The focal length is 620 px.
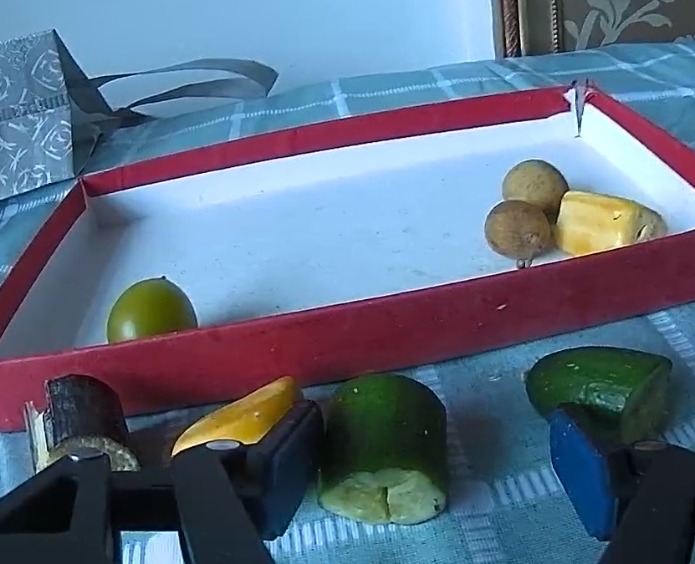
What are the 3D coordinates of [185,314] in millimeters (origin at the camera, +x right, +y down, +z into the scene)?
(-60, 12, 224)

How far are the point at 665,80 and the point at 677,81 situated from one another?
11 mm

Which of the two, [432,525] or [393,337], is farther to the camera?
[393,337]

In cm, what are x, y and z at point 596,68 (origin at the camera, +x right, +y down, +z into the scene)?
(22.6, -19.9, 52.2)

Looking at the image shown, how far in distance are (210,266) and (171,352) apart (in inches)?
4.17

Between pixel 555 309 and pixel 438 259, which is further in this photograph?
pixel 438 259

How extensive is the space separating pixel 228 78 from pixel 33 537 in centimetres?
53.0

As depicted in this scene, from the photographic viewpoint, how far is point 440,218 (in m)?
0.304

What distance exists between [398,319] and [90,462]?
0.121 meters

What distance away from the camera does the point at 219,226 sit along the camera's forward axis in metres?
0.336

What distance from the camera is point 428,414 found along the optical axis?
0.162m

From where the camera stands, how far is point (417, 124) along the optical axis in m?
0.363

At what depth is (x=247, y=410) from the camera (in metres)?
0.171

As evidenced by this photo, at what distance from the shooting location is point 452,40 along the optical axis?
72.8cm

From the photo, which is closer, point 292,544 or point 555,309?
point 292,544

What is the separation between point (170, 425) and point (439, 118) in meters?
0.243

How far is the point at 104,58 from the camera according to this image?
69.1 cm

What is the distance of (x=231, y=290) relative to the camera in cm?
27.9

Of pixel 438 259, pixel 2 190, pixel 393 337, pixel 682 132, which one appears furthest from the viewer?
pixel 2 190

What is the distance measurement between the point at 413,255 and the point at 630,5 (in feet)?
1.870

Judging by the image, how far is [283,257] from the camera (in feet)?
0.974

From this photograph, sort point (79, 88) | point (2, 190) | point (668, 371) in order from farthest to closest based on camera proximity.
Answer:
1. point (79, 88)
2. point (2, 190)
3. point (668, 371)

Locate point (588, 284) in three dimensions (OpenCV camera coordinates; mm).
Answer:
(81, 1, 201)
